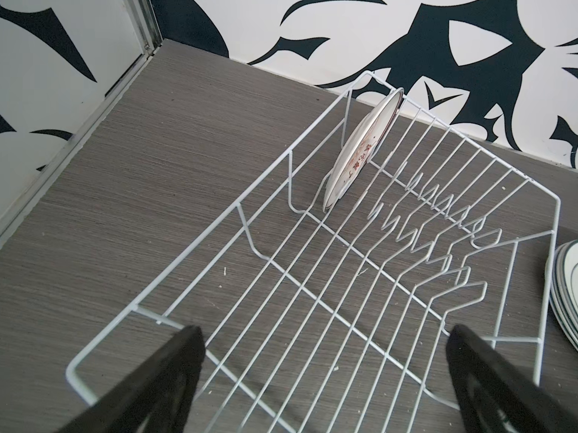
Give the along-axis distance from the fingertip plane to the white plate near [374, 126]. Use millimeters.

214 mm

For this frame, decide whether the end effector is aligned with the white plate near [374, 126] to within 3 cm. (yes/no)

No

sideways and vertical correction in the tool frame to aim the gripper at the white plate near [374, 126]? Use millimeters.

Right: 59 mm, up: 30 mm

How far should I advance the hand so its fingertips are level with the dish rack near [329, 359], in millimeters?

128 mm

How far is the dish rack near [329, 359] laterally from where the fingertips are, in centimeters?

Right: 1.1 cm

